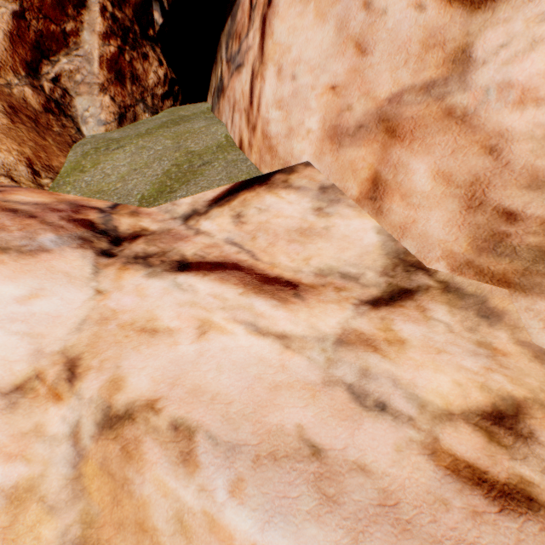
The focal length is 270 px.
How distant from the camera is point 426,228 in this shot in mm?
3242

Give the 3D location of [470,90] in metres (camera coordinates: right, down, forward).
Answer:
(2.01, -1.85, 2.77)

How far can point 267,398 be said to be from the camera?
2178 millimetres

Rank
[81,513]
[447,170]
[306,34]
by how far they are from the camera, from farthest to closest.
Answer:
[306,34] → [447,170] → [81,513]

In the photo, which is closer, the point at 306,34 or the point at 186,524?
the point at 186,524

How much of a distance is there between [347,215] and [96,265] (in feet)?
11.2

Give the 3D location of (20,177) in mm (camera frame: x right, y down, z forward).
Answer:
(-5824, -2190, 6285)

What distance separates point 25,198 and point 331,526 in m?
5.64

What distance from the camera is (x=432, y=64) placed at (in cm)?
302

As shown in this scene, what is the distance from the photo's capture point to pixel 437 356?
2.52 metres

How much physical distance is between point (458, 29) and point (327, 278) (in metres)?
2.92

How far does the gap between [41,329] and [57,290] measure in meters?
0.49

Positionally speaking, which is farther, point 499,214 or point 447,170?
point 447,170

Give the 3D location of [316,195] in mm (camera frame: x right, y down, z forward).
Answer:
(681, -1196, 4230)

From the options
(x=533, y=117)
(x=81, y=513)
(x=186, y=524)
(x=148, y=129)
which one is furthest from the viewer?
(x=148, y=129)

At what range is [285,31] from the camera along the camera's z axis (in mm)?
4875

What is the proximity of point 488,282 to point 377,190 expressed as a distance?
171cm

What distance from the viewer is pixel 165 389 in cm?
226

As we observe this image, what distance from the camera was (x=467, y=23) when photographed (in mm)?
2760

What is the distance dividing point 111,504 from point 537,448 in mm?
3044

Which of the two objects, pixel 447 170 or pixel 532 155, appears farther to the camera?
pixel 447 170

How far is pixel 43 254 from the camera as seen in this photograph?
3.25 metres

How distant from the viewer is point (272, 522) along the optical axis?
5.72ft
